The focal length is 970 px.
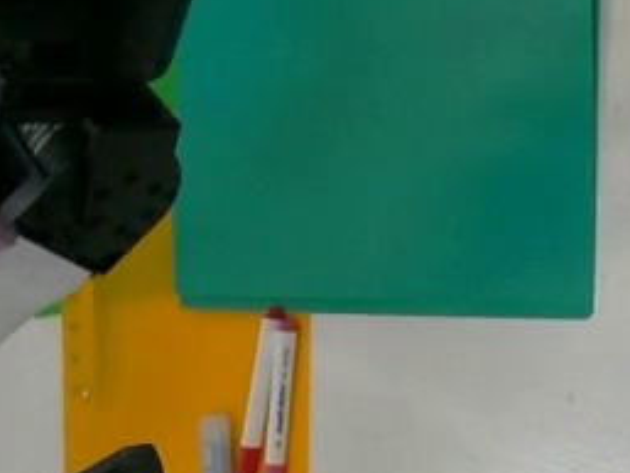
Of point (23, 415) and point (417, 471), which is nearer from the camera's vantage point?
point (417, 471)

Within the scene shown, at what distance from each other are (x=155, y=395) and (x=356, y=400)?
18.6 cm

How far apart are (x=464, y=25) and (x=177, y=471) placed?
14.37 inches

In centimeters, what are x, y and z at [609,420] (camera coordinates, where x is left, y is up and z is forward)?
(-14.7, -9.2, 46.5)

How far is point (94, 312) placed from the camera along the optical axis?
29.73 inches

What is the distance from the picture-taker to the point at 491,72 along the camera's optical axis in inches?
20.67

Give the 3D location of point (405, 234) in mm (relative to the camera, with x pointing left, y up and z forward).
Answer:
(-53, 1, 561)

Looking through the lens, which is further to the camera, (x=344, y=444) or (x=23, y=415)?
(x=23, y=415)

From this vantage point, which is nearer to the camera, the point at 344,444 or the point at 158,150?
the point at 158,150

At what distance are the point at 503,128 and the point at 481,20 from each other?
62mm

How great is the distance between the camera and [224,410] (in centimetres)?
65.8

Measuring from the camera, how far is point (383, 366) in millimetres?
570

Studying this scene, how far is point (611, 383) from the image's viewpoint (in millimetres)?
466

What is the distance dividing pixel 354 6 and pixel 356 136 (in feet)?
0.256

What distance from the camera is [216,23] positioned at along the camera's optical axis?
2.223 ft

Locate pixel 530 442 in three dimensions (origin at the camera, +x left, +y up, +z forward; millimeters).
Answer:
(-114, -109, 495)

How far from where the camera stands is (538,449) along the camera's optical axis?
49.2 cm

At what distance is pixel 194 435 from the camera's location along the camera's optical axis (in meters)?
0.676

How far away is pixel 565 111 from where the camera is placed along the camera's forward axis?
492 millimetres

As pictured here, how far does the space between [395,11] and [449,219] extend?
12.8cm

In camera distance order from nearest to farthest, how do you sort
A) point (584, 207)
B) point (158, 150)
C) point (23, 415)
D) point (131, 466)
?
point (131, 466), point (158, 150), point (584, 207), point (23, 415)

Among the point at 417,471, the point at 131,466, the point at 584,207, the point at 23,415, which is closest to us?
the point at 131,466

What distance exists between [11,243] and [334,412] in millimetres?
257
